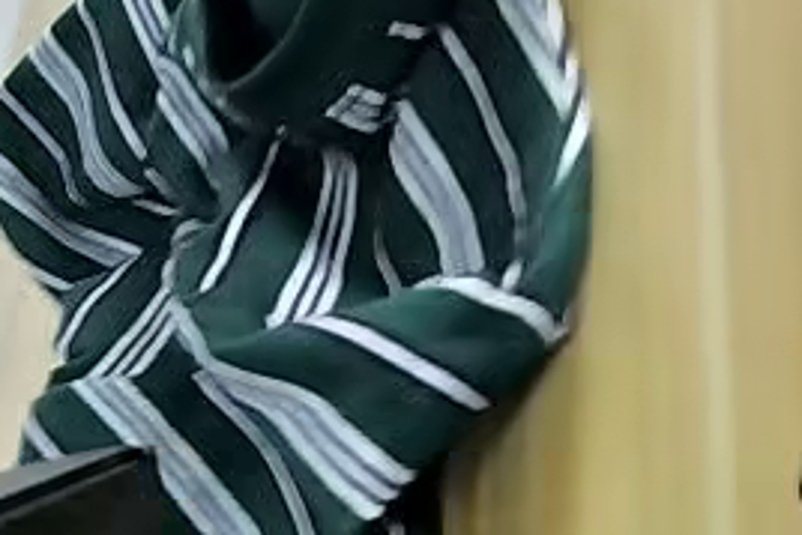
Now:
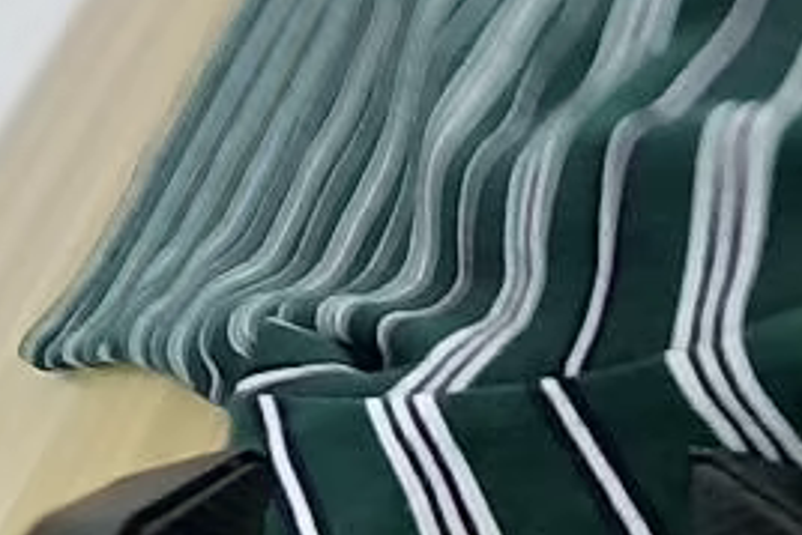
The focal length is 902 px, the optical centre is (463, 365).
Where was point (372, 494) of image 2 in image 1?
moved
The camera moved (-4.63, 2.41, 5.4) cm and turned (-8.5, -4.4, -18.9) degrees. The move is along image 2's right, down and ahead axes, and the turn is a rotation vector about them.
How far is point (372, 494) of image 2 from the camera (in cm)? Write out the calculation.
In image 1: it moved, so can't triangulate
Depth ≈ 13.9 cm
